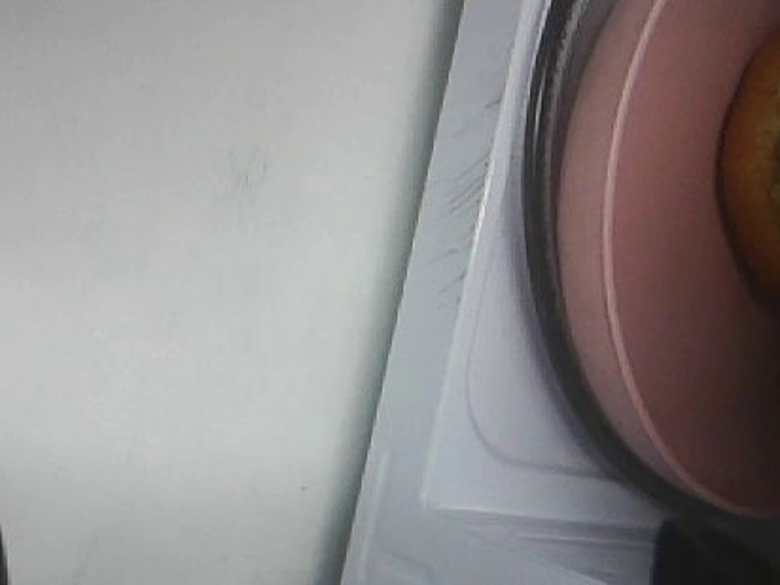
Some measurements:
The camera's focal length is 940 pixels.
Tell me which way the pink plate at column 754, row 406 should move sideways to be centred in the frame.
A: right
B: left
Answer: B: left
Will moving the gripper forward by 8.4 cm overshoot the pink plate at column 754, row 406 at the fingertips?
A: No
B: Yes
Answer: A: No
